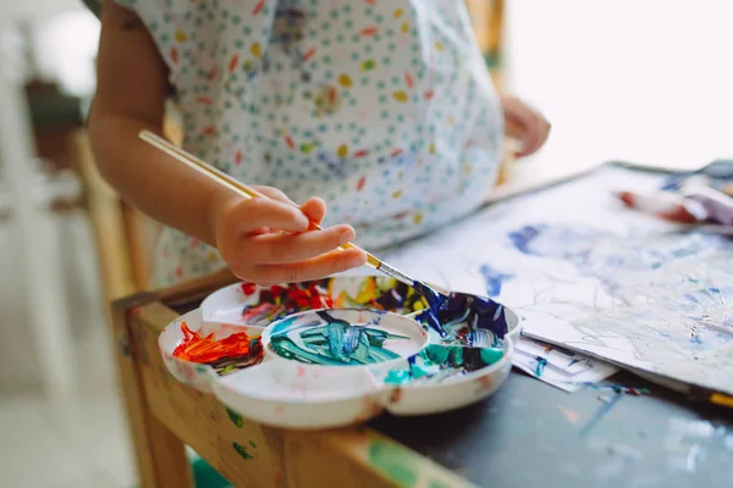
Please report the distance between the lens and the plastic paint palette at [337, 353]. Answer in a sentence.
The depth is 50.5 cm.
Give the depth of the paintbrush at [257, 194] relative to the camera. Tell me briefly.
54.3 cm or so.
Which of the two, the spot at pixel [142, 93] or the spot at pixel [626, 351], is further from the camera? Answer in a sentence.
It would be the spot at pixel [142, 93].
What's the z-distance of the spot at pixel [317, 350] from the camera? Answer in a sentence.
It's roughly 50.5 cm from the lens.
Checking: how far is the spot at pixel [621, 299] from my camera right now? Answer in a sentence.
It's about 58.5 cm away.
